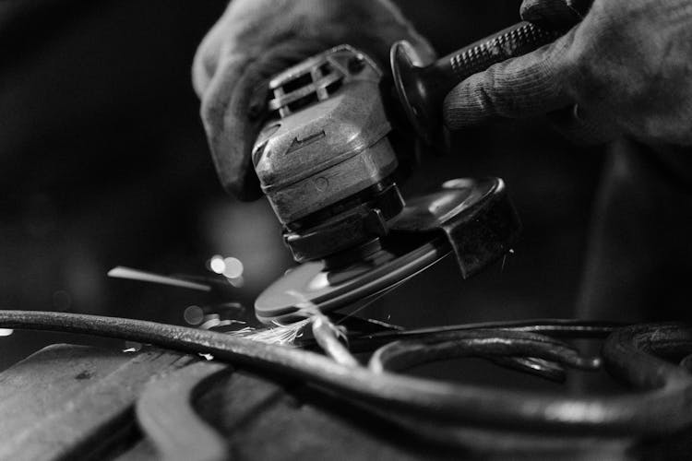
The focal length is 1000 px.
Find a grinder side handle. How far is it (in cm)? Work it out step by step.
Location: (453, 71)
Edges: (401, 100), (575, 21)
Size in pixels = √((575 − 401)² + (100 − 21)²) = 191 px
Physical size ≈ 9.2 cm
Depth = focal length × physical size ÷ size in pixels = 1000 × 9.2 ÷ 191 = 48.2 cm
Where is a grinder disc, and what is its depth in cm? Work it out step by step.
Location: (402, 250)
Edges: (256, 313), (509, 204)
Size in pixels = √((509 − 256)² + (313 − 204)²) = 275 px
Physical size ≈ 12.6 cm
Depth = focal length × physical size ÷ size in pixels = 1000 × 12.6 ÷ 275 = 45.8 cm
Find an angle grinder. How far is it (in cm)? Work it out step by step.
Location: (360, 186)
Edges: (282, 322), (520, 23)
Size in pixels = √((520 − 282)² + (322 − 23)²) = 382 px
Physical size ≈ 17.6 cm
Depth = focal length × physical size ÷ size in pixels = 1000 × 17.6 ÷ 382 = 46.1 cm
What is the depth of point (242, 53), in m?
0.565
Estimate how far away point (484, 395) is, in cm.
31.7
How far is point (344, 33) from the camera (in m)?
0.585
